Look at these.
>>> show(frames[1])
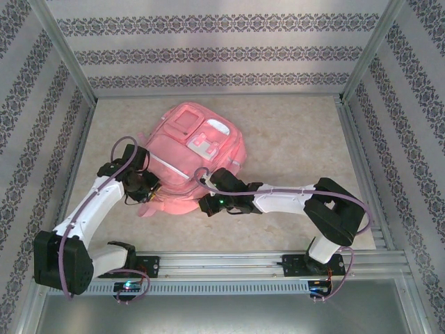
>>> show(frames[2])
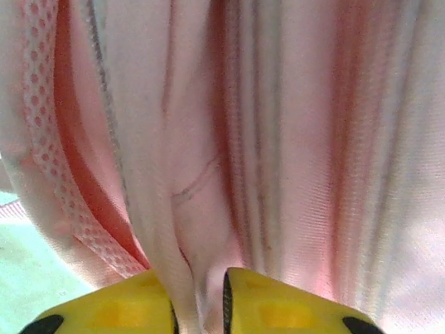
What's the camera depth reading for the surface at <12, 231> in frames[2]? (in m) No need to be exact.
0.15
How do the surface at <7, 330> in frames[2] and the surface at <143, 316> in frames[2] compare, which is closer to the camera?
surface at <143, 316> in frames[2]
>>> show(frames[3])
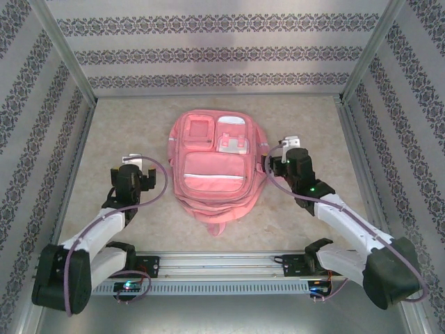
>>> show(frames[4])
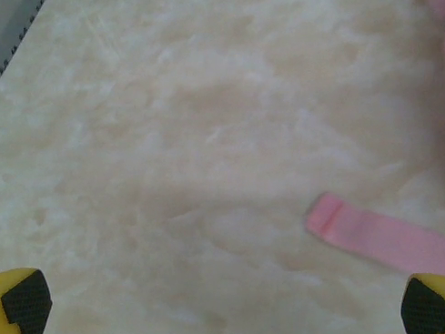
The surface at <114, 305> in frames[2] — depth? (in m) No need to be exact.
0.07
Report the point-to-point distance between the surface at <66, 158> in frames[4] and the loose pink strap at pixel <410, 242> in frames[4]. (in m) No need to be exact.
0.24
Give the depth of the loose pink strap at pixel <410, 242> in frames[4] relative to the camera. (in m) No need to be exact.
0.19
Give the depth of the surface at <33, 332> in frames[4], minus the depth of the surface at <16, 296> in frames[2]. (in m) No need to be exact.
-0.08
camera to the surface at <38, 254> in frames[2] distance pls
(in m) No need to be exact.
0.17
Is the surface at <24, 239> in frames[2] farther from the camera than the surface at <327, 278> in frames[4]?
nope
